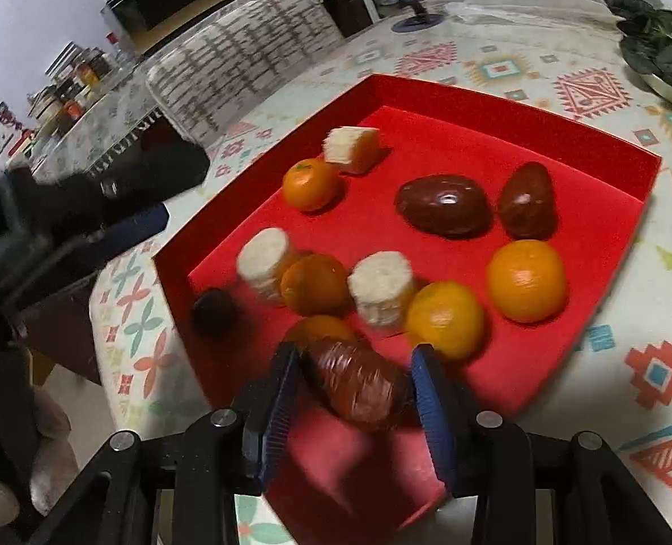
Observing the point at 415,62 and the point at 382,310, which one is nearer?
the point at 382,310

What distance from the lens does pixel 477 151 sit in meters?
0.204

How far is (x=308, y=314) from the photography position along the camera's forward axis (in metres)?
0.163

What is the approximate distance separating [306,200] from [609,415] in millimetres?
204

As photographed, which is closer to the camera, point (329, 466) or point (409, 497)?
point (409, 497)

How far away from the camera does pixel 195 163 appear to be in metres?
0.107

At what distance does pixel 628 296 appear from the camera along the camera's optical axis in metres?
0.120

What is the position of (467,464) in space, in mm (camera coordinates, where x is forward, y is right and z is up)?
(67, 29, -44)

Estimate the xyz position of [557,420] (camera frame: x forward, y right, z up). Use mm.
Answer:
(110, 88, -61)

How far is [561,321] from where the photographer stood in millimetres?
129

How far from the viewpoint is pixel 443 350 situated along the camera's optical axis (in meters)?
0.125

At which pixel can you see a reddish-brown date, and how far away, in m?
(355,383), 0.107 m

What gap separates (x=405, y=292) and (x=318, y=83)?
1.114ft

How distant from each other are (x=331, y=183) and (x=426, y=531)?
199 millimetres

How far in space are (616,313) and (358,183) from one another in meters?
0.177

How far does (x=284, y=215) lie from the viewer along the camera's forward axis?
0.800 feet

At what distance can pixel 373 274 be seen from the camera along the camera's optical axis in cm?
14.6

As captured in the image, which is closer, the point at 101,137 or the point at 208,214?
the point at 208,214
